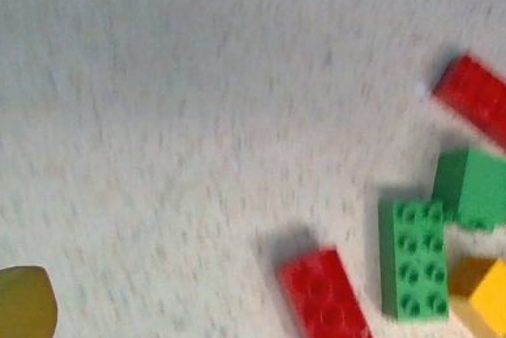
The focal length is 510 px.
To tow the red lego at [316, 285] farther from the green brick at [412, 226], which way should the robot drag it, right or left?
left

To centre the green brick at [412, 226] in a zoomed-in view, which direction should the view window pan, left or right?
right

